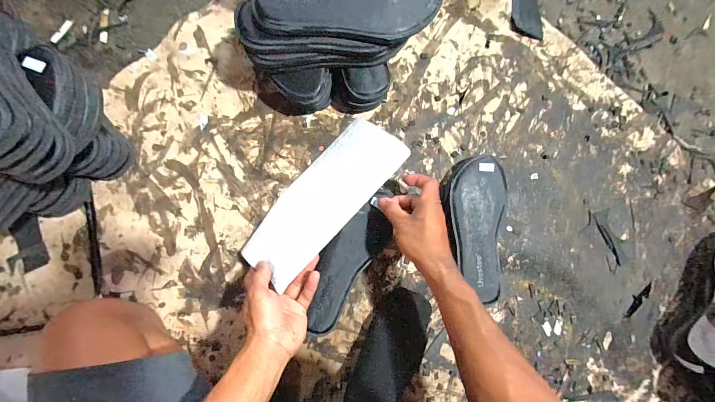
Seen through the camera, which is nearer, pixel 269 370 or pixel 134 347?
pixel 269 370

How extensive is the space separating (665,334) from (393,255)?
19.50 inches

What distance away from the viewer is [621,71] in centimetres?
58.1

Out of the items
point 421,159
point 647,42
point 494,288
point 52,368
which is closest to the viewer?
point 52,368

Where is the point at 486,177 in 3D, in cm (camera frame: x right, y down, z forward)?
(21.1, -3.8, 50.2)

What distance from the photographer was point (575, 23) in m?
0.578

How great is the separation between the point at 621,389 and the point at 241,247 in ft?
2.269

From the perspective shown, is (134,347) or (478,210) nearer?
(134,347)

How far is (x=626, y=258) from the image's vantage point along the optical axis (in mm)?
543

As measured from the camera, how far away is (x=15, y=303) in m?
0.459

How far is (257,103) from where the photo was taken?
0.510m

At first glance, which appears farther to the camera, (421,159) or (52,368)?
(421,159)

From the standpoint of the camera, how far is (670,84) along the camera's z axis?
23.07 inches

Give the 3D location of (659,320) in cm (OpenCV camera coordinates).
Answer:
(52.9, 20.9, 53.9)

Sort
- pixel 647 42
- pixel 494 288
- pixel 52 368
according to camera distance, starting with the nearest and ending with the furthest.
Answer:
pixel 52 368 < pixel 494 288 < pixel 647 42

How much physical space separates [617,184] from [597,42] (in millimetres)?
271

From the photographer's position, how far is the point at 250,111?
50.8 cm

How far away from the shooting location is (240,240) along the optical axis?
49.1 cm

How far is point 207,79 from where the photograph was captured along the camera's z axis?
500mm

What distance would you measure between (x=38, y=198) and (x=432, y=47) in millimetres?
620

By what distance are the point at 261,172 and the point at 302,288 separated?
19.9cm

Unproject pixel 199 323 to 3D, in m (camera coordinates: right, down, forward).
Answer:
(-0.247, 0.192, 0.480)

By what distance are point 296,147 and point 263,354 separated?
1.016ft
